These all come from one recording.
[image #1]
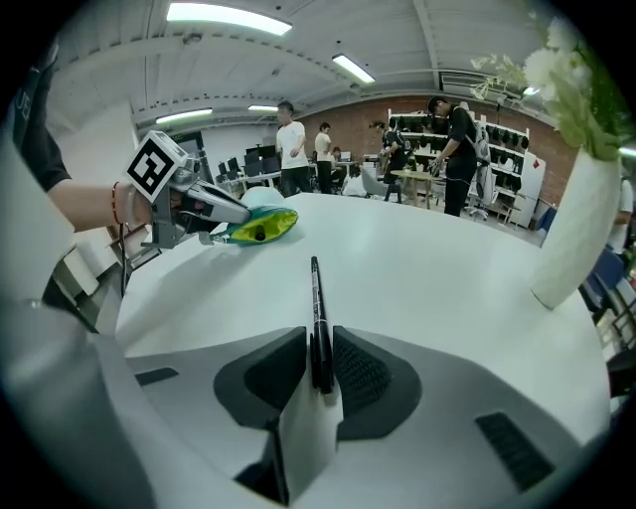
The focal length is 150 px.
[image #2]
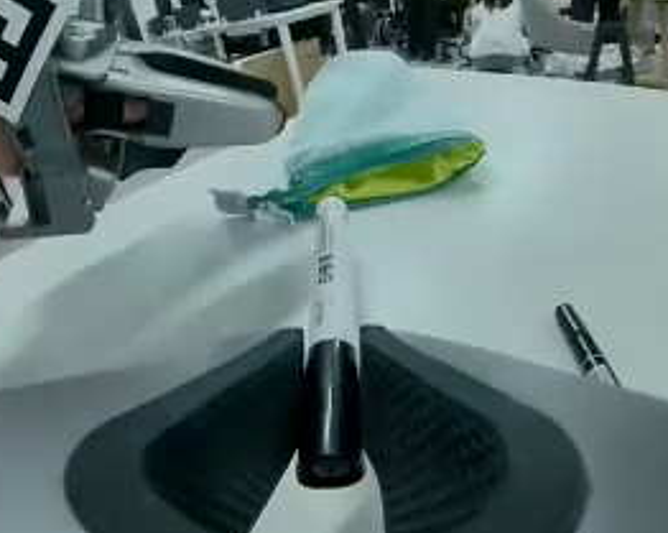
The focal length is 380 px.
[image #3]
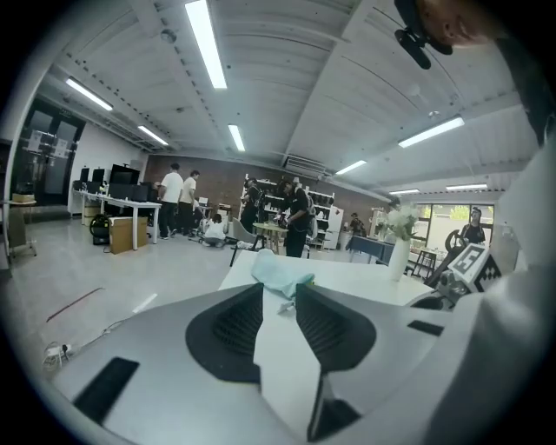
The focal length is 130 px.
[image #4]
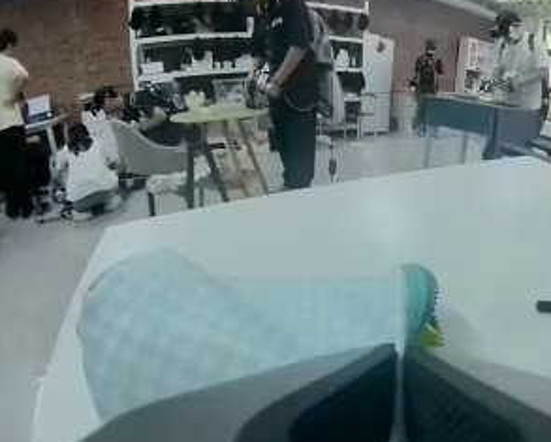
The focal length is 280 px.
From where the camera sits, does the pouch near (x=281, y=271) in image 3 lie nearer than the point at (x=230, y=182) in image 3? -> Yes.
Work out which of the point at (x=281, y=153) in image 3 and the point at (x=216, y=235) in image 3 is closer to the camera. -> The point at (x=216, y=235) in image 3.
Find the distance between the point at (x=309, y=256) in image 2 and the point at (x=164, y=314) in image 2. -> 8.9 cm.
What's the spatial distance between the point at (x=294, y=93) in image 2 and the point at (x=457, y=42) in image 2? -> 192.7 cm.
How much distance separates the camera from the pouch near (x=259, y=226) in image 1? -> 25.1 cm.
